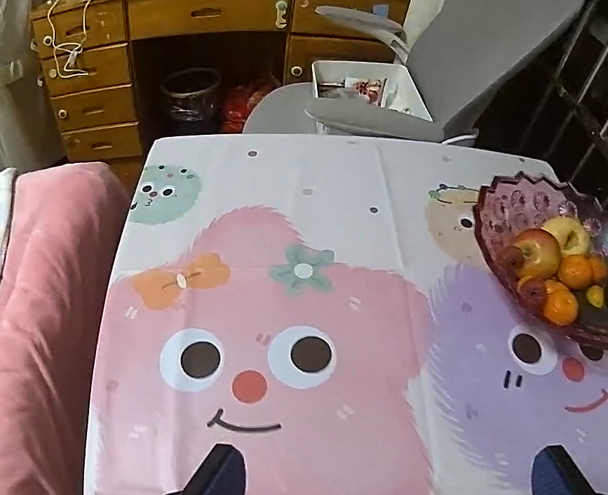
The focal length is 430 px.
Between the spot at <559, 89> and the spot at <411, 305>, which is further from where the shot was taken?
The spot at <559, 89>.
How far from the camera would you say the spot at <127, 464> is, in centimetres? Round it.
Approximately 34 cm.
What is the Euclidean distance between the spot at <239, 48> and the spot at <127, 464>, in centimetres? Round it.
Approximately 160 cm.
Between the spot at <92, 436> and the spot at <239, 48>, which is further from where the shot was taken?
The spot at <239, 48>.
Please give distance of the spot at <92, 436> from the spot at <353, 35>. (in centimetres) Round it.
Approximately 123 cm.
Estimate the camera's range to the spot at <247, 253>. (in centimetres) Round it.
Approximately 50 cm.
